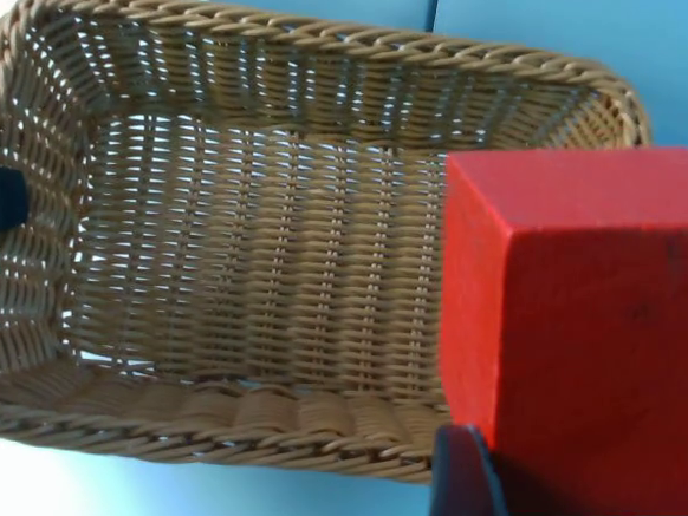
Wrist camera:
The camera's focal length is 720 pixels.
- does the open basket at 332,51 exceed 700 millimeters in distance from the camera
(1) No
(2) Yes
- 1
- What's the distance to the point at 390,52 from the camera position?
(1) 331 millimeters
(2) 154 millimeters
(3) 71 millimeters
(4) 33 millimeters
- 1
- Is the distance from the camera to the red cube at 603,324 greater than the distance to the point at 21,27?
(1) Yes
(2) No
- 2
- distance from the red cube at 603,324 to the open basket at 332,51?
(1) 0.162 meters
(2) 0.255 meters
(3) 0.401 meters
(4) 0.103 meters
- 2
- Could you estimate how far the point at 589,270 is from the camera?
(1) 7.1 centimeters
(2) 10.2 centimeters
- 2
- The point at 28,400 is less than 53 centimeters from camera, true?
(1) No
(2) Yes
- 2
